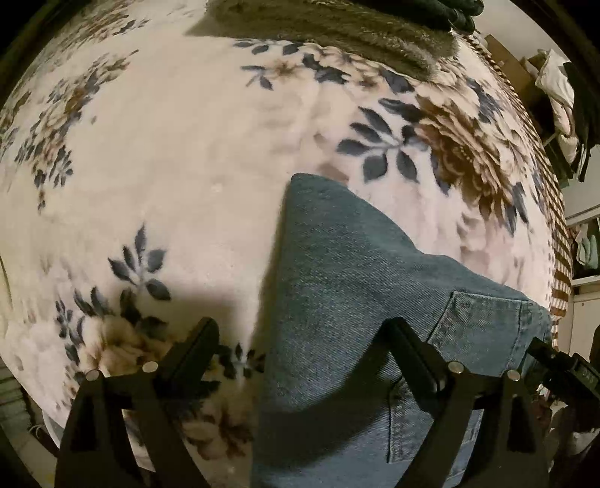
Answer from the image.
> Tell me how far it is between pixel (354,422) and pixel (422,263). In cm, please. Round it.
10 centimeters
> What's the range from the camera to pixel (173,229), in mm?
117 millimeters
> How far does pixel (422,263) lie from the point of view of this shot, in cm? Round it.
13 centimeters
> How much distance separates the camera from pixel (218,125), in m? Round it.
0.13 meters
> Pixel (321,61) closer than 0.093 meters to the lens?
no
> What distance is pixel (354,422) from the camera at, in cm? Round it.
10 centimeters
